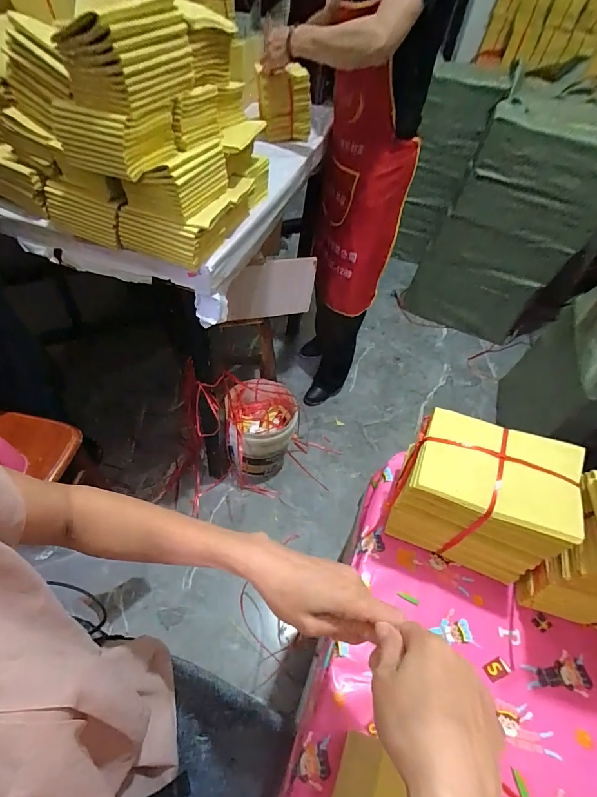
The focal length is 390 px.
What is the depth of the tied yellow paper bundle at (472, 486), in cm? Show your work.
Endpoints: (395, 483), (584, 536)
Real size ≈ 24.2 cm
Size in pixels = √((584 − 395)² + (536 − 483)²) = 196 px
Depth = focal length × real size ÷ size in pixels = 390 × 24.2 ÷ 196 = 48.2 cm
